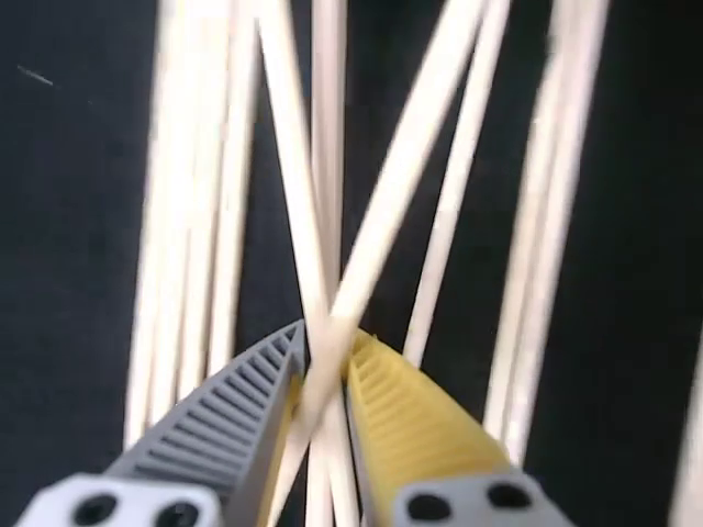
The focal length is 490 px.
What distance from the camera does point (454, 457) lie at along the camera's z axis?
8.8 centimetres

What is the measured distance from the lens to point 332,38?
0.129 meters

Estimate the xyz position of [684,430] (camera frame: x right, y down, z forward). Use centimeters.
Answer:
(10.0, 5.0, 14.8)

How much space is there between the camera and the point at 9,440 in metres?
0.169

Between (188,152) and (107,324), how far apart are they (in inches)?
2.38

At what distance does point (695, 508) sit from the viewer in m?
0.153

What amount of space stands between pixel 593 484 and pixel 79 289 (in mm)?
170

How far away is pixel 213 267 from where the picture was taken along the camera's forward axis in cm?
14.8

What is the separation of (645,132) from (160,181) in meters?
0.134

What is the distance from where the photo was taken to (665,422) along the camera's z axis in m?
0.148

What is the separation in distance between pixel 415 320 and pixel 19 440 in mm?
141

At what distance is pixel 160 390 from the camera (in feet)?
0.516

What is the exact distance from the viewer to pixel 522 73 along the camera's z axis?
13.0cm

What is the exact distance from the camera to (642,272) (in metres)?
0.139

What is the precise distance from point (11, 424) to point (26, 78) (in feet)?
0.369

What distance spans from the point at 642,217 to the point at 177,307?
0.136m

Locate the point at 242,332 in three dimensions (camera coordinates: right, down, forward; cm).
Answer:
(-3.3, 2.1, 15.1)

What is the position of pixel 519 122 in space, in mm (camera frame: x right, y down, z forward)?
(45, -38, 133)
